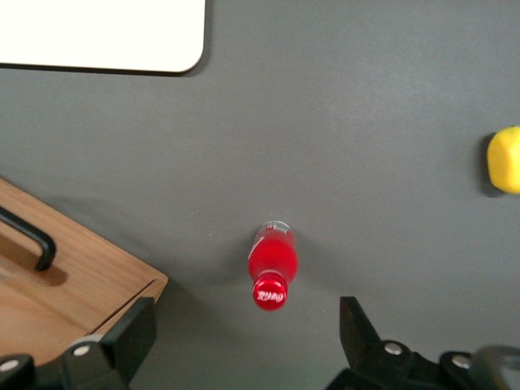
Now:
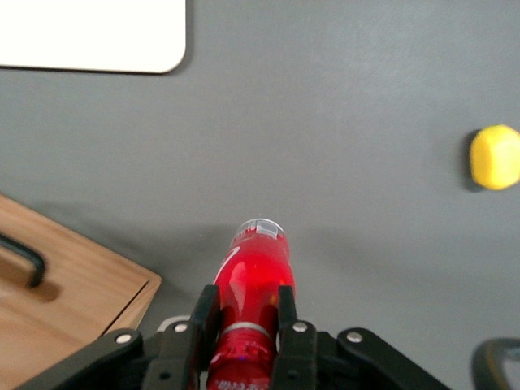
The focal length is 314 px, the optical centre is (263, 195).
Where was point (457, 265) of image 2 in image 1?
[477, 274]
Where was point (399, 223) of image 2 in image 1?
[413, 228]
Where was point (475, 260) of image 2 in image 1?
[496, 270]
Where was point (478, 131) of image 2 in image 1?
[494, 133]
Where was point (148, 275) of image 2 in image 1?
[155, 274]
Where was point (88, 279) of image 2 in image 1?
[94, 270]
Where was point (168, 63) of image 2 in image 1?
[185, 64]
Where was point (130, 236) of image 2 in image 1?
[139, 233]
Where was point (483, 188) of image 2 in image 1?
[502, 193]
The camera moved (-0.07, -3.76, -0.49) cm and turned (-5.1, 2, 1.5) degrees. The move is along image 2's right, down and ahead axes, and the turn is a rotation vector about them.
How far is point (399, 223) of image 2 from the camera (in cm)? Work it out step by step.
In image 1: (413, 228)
Lens distortion: small
Without the rotation = (413, 228) rotated by (5.1, -2, -1.5) degrees = (400, 196)
Shift in y = 196 - 223 = -27 px
Pixels from centre = 196 - 195 = 1 px
Depth = (focal length * move down - pixels from centre * move ahead) / shift = (314 * (-3.76) - 1 * (-0.49)) / (-27) = (-1180.64 - (-0.49)) / (-27) = -1180.15 / (-27) = 43.7 cm
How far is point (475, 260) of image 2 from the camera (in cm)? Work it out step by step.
In image 1: (496, 270)
Lens distortion: small
Without the rotation = (496, 270) rotated by (5.1, -2, -1.5) degrees = (477, 234)
Shift in y = 234 - 260 = -26 px
Pixels from centre = 234 - 195 = 39 px
Depth = (focal length * move down - pixels from centre * move ahead) / shift = (314 * (-3.76) - 39 * (-0.49)) / (-26) = (-1180.64 - (-19.11)) / (-26) = -1161.53 / (-26) = 44.7 cm
